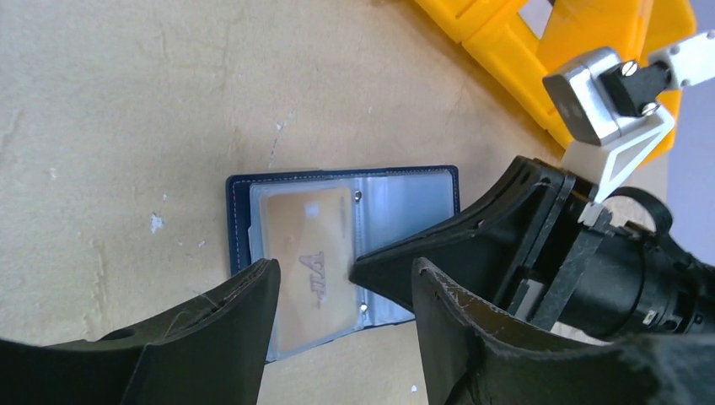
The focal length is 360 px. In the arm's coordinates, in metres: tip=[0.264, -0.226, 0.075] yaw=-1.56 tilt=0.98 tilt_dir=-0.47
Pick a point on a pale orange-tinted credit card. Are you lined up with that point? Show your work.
Pale orange-tinted credit card: pixel (306, 217)
Going straight down, the gripper lands at: (284, 251)
Offset right in the picture ≈ 0.012 m
Offset up in the picture ≈ 0.018 m
Picture right, in the arm's axes = (cos(yaw), sin(yaw)) = (cos(-1.56), sin(-1.56)) = (0.011, -1.000)
Picture up, in the arm's axes = (-sin(yaw), cos(yaw)) = (1.000, 0.011)
Move = offset right × picture right + offset up × picture up = 0.012 × (0.011, -1.000) + 0.018 × (1.000, 0.011) = (0.018, -0.012) m
Goal = tip + move = (0.264, -0.226) + (0.018, -0.012) = (0.282, -0.238) m
Length of the move = √(0.018² + (-0.012)²) = 0.022 m
Lined up (within 0.02 m)? 0.022 ≥ 0.02, so no
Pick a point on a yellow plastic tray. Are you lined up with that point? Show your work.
Yellow plastic tray: pixel (634, 25)
Going straight down, the gripper lands at: (284, 251)
Offset right in the picture ≈ 0.246 m
Offset up in the picture ≈ 0.163 m
Picture right, in the arm's axes = (cos(yaw), sin(yaw)) = (cos(-1.56), sin(-1.56)) = (0.011, -1.000)
Picture up, in the arm's axes = (-sin(yaw), cos(yaw)) = (1.000, 0.011)
Move = offset right × picture right + offset up × picture up = 0.246 × (0.011, -1.000) + 0.163 × (1.000, 0.011) = (0.166, -0.244) m
Goal = tip + move = (0.264, -0.226) + (0.166, -0.244) = (0.430, -0.470) m
Length of the move = √(0.166² + (-0.244)²) = 0.295 m
Lined up (within 0.02 m)? 0.295 ≥ 0.02, so no
